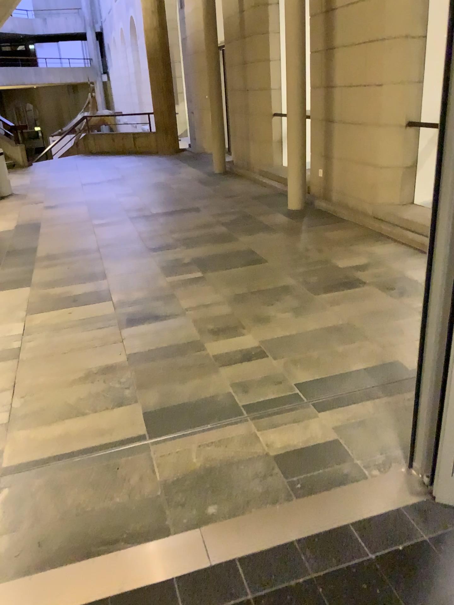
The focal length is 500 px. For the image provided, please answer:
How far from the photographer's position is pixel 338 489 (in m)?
1.84

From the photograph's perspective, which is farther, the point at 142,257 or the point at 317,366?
the point at 142,257

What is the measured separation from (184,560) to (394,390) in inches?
51.3

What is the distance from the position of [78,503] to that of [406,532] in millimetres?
1161

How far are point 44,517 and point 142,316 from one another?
5.65 ft

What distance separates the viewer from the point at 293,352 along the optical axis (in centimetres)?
282

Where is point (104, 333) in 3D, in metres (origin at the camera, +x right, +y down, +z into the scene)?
(-0.78, 0.24, 3.20)

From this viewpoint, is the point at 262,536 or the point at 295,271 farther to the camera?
the point at 295,271

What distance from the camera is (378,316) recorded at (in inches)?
123

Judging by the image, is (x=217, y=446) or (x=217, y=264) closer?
(x=217, y=446)

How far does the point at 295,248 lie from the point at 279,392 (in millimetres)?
2333

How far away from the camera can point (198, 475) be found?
6.45 ft

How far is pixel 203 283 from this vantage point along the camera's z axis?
3889 mm

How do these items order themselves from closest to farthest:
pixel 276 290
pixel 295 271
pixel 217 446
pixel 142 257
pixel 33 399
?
1. pixel 217 446
2. pixel 33 399
3. pixel 276 290
4. pixel 295 271
5. pixel 142 257

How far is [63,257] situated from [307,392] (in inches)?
123

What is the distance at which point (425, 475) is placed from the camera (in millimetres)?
1833

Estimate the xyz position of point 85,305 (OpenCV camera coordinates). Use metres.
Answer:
(-1.03, 0.07, 3.66)

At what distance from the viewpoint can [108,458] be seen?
209cm

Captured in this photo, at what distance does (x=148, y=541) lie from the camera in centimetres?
169

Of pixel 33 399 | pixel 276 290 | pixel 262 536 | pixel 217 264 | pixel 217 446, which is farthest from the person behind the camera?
pixel 217 264

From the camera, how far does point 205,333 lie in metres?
3.11

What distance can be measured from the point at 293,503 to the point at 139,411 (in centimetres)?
90

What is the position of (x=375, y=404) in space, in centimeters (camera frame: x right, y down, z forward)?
(69, 50, 231)
